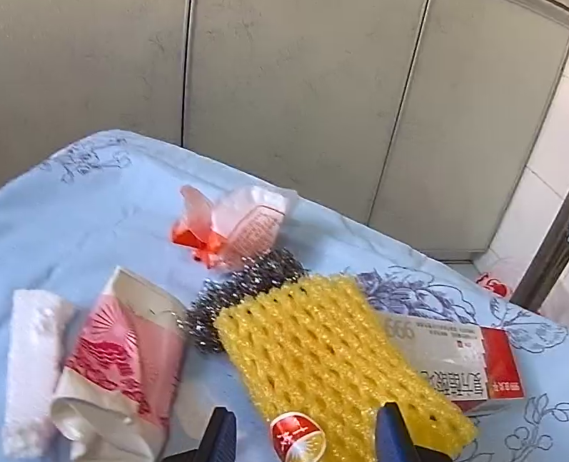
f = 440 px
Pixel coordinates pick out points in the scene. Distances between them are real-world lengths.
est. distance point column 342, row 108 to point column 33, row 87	21.3 inches
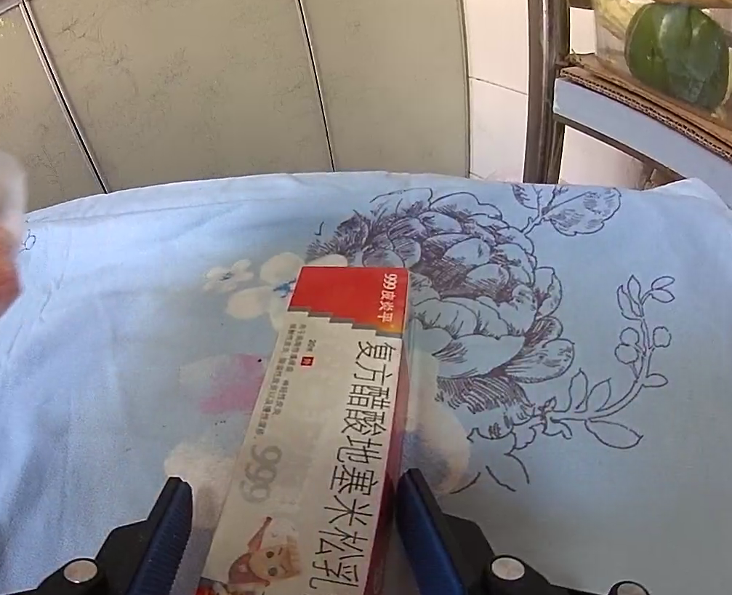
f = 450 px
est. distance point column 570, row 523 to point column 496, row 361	2.4 inches
